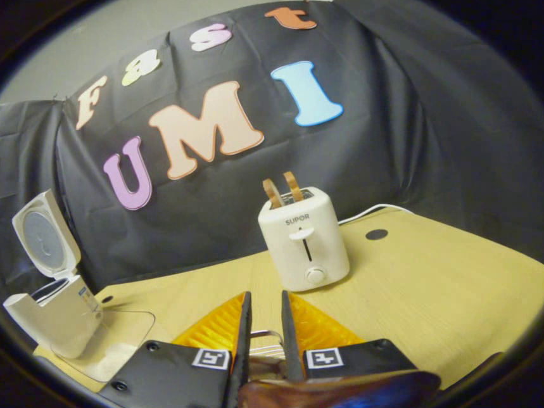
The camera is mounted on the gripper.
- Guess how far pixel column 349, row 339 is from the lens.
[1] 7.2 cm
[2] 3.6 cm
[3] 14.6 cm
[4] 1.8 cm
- [1] 7.2 cm
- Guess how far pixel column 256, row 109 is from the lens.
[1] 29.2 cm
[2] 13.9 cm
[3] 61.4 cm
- [3] 61.4 cm
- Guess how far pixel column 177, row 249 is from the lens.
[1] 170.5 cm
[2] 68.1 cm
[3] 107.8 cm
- [2] 68.1 cm
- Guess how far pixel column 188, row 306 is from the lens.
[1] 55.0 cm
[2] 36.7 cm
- [2] 36.7 cm
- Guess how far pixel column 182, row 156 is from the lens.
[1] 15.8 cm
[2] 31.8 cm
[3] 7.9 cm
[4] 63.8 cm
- [4] 63.8 cm
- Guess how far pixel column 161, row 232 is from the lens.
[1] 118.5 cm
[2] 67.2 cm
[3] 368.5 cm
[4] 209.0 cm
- [2] 67.2 cm
